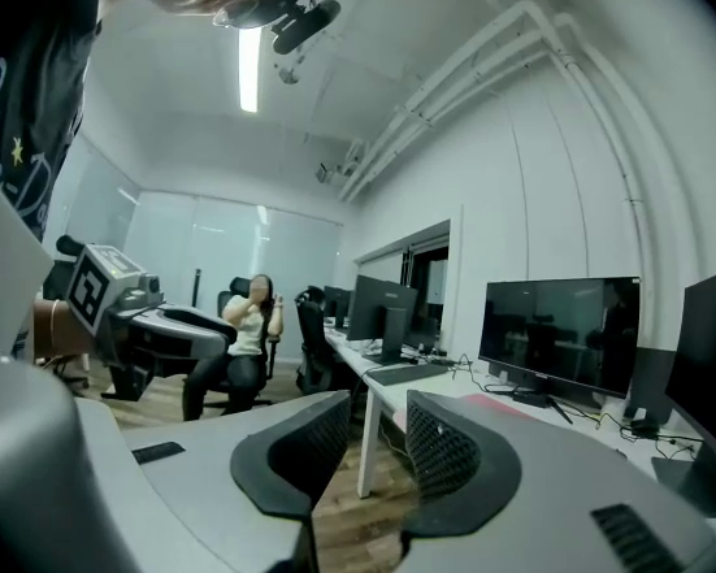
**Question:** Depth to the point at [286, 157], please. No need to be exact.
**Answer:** I'd estimate 3.0 m.

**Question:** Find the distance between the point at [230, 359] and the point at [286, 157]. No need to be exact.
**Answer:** approx 3.2 m

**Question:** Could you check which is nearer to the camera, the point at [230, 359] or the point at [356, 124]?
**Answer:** Should be the point at [230, 359].

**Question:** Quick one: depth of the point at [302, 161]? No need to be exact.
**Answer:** 3.1 m.

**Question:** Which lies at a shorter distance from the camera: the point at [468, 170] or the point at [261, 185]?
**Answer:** The point at [468, 170].

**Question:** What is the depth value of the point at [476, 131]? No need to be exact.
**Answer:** The camera is 1.2 m from the point at [476, 131].

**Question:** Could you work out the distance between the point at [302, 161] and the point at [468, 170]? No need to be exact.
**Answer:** Around 2.8 m.

